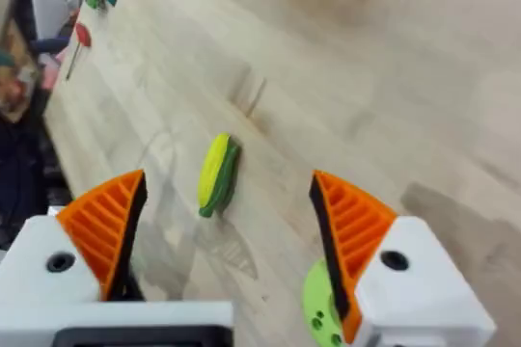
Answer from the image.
Planning a pinch grasp: is the yellow-green vegetable at pixel 217,173 narrower than the 0.09 m finger gap?
a. Yes
b. No
-> a
Report the longest visible dimension of the yellow-green vegetable at pixel 217,173.
a. 0.058 m
b. 0.093 m
-> b
Could you check which is nearer to the camera, the flat green disc at pixel 321,308 or the yellow-green vegetable at pixel 217,173?
a. the flat green disc
b. the yellow-green vegetable
-> a
distance the yellow-green vegetable at pixel 217,173 and the flat green disc at pixel 321,308
a. 0.163 m
b. 0.460 m
c. 0.274 m
-> a
